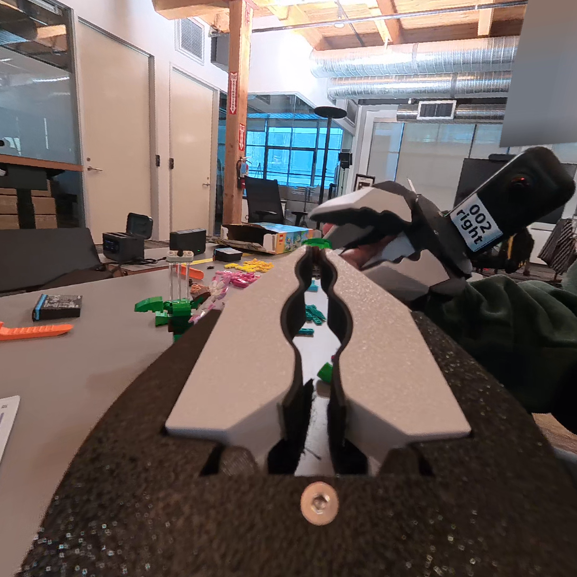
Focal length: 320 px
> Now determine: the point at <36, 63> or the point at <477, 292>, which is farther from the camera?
point at <36, 63>
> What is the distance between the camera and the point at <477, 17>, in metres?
3.89
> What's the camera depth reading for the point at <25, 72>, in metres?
3.25
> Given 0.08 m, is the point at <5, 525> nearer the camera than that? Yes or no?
No.
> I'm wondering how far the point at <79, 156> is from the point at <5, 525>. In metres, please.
4.47
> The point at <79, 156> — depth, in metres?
3.73
